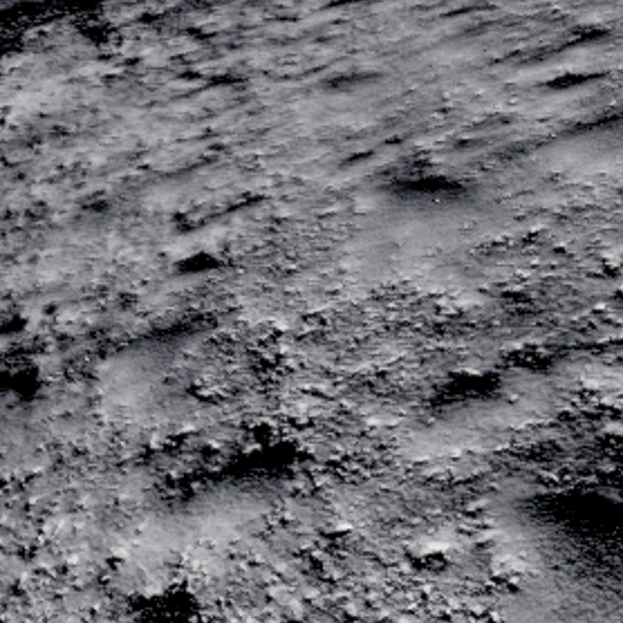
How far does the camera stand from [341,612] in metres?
3.40

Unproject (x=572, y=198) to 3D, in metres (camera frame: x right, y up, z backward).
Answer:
(1.97, 0.85, -5.14)

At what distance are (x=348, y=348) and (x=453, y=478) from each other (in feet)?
5.11

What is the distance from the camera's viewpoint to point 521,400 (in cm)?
386

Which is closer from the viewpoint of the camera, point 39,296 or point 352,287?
point 352,287

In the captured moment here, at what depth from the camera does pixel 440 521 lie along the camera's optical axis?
3.51 metres

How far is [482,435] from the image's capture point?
3797 millimetres

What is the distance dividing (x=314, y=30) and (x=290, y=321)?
9269 millimetres

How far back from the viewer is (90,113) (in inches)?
630

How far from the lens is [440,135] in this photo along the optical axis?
713 cm

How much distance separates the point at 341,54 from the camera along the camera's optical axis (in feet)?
36.8

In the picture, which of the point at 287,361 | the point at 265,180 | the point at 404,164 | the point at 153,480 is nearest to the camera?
the point at 153,480

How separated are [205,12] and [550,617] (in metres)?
19.0

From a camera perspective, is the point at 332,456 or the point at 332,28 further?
the point at 332,28

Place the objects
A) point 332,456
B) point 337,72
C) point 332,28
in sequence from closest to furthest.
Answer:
point 332,456 < point 337,72 < point 332,28

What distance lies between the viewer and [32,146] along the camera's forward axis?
15873 mm

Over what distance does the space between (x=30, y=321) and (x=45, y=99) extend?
40.1 ft

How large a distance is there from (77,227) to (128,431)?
17.3ft

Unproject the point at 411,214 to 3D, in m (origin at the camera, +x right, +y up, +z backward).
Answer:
(0.89, 0.84, -6.13)

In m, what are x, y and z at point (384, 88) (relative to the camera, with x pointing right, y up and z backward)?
(0.97, 2.83, -9.05)

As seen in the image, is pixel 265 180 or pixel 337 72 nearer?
pixel 265 180

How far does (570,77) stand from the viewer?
6809mm

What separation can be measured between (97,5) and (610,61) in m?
23.5
